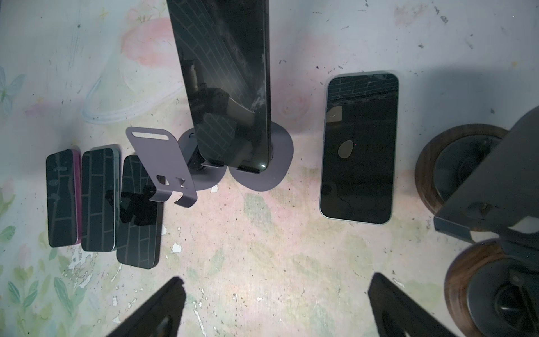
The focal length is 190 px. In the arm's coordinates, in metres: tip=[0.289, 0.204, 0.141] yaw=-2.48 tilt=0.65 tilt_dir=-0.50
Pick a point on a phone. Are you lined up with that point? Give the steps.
Phone: at (62, 165)
Spot straight below the gripper: (305, 236)
Offset right in the image ≈ -0.400 m
Offset up in the image ≈ 0.096 m
Image right, in the arm's axes = (cos(yaw), sin(yaw)) = (cos(-2.48), sin(-2.48)) = (-0.789, -0.614)
Image up, in the arm's axes = (-sin(yaw), cos(yaw)) = (0.614, -0.789)
Move = offset right × image right + offset up × image up = -0.400 × (-0.789, -0.614) + 0.096 × (0.614, -0.789) = (0.375, 0.170) m
Goal = tip + move = (0.289, 0.204) + (0.375, 0.170) = (0.664, 0.374) m
Distance to move = √(0.375² + 0.170²) = 0.412 m
Lined up (within 0.02 m)? 0.412 ≥ 0.02, so no
